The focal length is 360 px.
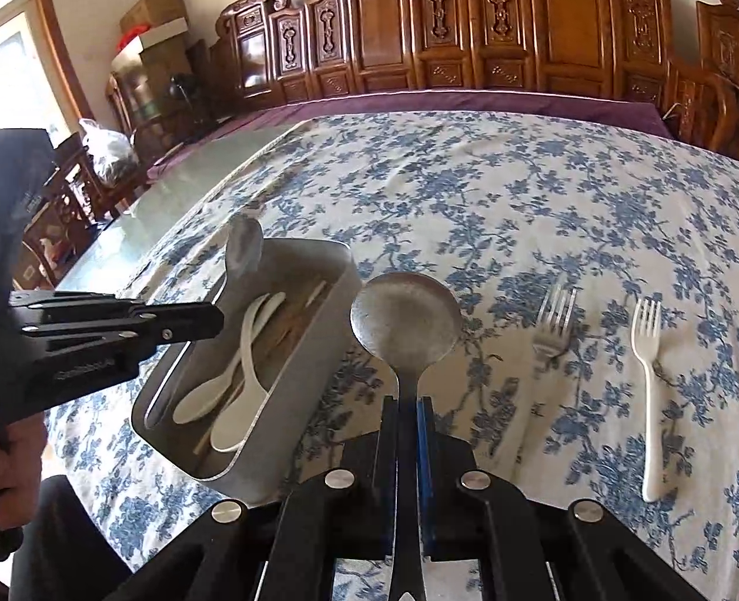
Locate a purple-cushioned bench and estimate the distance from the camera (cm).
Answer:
(467, 102), 95.9 cm

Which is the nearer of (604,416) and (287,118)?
(604,416)

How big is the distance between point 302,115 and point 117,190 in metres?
1.03

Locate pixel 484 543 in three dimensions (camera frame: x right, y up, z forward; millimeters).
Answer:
(23, -51, 60)

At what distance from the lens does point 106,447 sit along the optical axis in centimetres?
27.6

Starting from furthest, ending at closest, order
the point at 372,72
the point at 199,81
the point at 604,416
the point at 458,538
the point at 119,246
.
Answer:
the point at 199,81
the point at 372,72
the point at 119,246
the point at 604,416
the point at 458,538

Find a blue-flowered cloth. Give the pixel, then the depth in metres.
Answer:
[584, 187], 0.365 metres

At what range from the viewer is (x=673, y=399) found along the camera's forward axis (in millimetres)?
181

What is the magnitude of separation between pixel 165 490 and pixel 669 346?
420 millimetres

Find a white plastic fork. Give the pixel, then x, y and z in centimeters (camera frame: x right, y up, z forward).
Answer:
(649, 382), at (19.2, -5.5, 19.0)

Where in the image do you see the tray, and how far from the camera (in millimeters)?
(320,347), 250 millimeters

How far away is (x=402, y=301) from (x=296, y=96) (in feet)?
5.49

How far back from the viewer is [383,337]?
0.13 meters

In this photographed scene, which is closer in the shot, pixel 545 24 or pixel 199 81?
pixel 545 24

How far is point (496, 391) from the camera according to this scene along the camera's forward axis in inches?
9.03

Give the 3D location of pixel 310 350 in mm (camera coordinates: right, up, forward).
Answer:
(-40, -33, 239)

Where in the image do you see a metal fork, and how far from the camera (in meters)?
[555, 317], 0.255 meters

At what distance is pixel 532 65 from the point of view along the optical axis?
938 mm

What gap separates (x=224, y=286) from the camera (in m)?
0.30

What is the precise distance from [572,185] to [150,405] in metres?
0.49

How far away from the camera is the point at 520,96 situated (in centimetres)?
93.6

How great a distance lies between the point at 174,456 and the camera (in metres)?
0.24
